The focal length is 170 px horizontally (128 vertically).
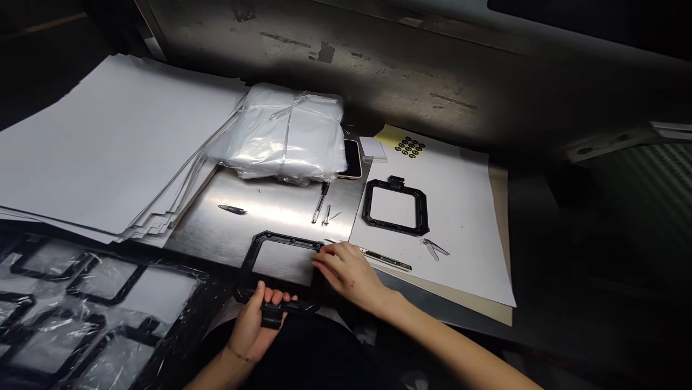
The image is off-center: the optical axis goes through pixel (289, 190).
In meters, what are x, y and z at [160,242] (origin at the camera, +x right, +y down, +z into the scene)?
(-0.223, 0.118, 0.295)

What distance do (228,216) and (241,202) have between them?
43 millimetres

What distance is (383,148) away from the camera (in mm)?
457

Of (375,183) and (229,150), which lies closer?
(229,150)

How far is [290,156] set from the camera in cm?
32.1

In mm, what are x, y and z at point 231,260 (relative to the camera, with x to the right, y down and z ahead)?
(-99, 159, 295)

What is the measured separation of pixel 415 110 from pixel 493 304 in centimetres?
56.1

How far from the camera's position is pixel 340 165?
34.4 cm

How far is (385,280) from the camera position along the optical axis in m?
0.312

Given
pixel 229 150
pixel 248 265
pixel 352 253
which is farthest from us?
pixel 229 150

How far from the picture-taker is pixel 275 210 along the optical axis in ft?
1.137

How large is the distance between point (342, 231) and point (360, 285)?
14.0 centimetres

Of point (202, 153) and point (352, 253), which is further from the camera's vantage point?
point (202, 153)

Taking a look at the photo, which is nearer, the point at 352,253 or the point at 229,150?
the point at 352,253

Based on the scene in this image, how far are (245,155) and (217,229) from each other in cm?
19.2

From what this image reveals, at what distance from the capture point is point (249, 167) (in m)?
0.331

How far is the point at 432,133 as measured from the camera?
0.479 metres

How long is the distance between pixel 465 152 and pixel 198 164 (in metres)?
0.713

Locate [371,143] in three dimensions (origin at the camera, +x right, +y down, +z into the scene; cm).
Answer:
(22.2, -17.2, 46.2)

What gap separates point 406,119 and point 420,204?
308 millimetres

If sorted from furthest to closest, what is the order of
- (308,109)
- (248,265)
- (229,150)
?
(308,109)
(229,150)
(248,265)

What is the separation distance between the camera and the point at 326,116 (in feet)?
1.208

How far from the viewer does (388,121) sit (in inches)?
19.09
